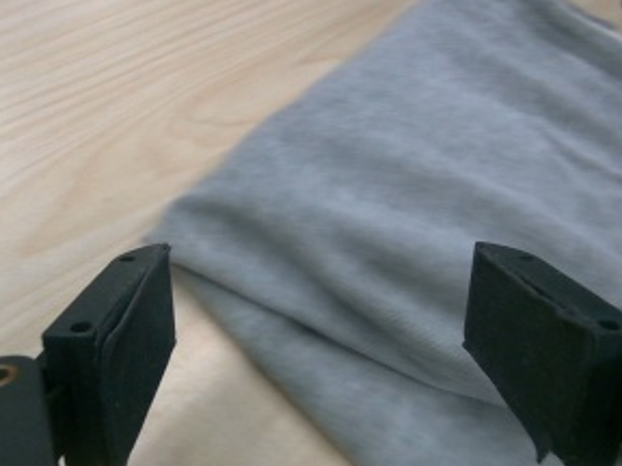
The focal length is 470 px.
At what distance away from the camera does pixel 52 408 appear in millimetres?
63

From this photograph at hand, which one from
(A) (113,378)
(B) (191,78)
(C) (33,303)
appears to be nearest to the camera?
(A) (113,378)

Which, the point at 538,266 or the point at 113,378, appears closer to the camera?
the point at 113,378

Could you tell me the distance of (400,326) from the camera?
16.3cm

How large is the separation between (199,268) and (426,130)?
127mm

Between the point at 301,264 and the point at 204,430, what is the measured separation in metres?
0.063

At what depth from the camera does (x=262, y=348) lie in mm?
153

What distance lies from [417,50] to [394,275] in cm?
15.4

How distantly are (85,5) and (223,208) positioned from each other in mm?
153

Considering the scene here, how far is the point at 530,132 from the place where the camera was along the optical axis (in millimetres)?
242

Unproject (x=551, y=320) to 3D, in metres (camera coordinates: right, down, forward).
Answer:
(0.038, 0.014, 0.076)

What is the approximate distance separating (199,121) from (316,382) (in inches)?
4.86

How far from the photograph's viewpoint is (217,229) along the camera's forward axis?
0.170 meters

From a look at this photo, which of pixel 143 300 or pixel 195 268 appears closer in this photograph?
pixel 143 300

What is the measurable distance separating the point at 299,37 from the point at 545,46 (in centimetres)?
14.8

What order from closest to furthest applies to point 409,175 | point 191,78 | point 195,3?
point 409,175 → point 191,78 → point 195,3

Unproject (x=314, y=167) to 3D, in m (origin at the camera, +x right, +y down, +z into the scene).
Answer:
(0.001, -0.027, 0.193)

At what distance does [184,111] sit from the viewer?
20.8 cm

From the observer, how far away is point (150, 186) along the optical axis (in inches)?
7.13

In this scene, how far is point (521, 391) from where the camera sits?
84 millimetres

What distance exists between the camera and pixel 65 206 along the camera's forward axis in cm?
16.8

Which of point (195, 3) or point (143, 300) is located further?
point (195, 3)

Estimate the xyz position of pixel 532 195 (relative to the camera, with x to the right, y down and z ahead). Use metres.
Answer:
(0.098, -0.017, 0.214)
